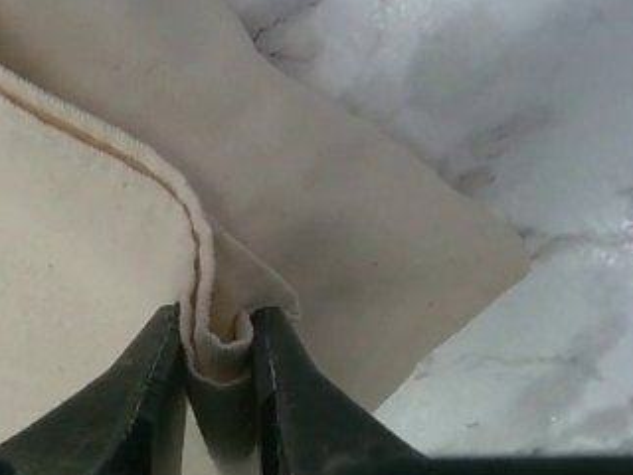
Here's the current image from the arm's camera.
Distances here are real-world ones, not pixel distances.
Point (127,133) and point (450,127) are 0.087 meters apart.
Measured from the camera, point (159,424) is 0.096 meters away.
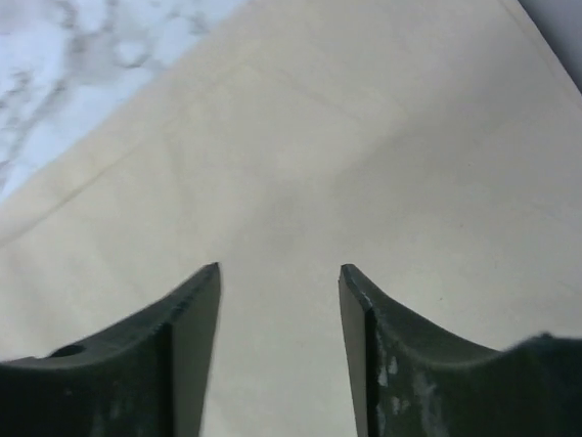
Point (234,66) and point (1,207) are 0.210 meters apart.
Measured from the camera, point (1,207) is 0.307 meters away.
